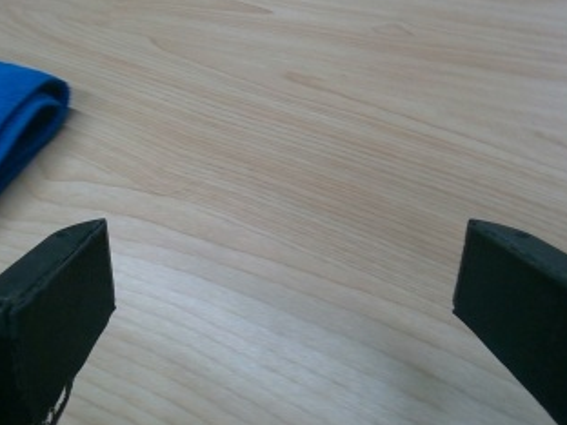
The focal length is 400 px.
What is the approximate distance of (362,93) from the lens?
0.647 feet

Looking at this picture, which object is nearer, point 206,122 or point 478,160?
point 478,160

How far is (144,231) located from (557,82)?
20.0 cm

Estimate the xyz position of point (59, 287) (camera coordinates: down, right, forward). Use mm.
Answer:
(13, -39, 65)

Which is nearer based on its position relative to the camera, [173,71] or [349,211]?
[349,211]

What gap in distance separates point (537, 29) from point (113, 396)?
0.262 meters

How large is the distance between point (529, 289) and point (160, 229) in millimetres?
124

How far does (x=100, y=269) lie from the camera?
80 mm

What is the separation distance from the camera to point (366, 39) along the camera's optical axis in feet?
0.730

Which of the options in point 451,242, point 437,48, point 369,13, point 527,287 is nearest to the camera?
point 527,287

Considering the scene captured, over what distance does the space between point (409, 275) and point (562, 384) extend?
7.2 cm

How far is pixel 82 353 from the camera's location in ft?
0.241

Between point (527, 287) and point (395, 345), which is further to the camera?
point (395, 345)

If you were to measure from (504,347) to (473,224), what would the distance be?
25mm

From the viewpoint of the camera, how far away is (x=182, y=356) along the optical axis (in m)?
0.128

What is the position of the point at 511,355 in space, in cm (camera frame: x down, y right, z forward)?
(2.8, 4.4, 8.0)

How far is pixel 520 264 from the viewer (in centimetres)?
7.7

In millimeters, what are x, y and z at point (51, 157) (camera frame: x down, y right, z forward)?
(-27, -113, 182)

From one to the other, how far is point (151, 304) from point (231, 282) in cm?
3.0

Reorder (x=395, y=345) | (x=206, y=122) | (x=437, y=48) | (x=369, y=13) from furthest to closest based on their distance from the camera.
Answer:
(x=369, y=13), (x=437, y=48), (x=206, y=122), (x=395, y=345)

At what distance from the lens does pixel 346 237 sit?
5.98 inches

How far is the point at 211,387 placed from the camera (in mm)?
123

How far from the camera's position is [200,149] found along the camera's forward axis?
181 mm
